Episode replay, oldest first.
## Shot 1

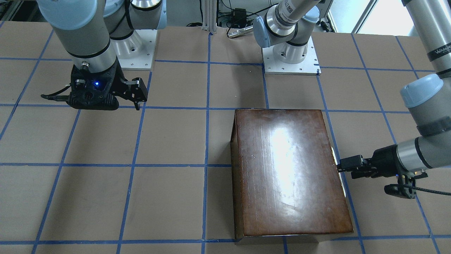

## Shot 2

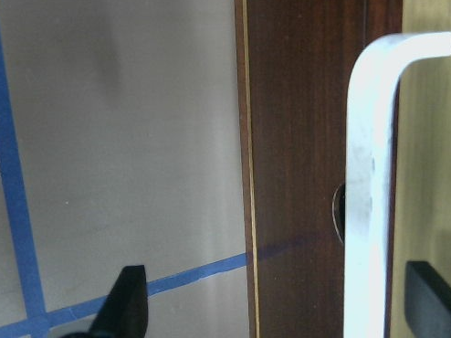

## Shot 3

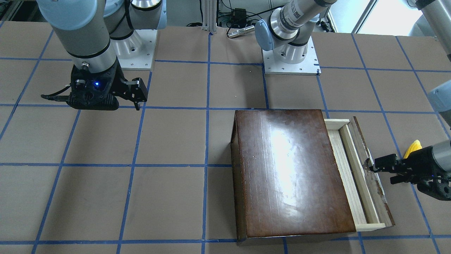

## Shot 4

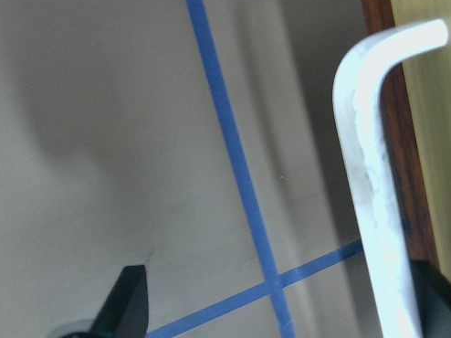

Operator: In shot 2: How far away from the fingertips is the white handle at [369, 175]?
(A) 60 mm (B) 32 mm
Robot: (A) 60 mm
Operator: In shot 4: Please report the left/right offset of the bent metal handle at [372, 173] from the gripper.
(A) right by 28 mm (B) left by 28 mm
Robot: (A) right by 28 mm
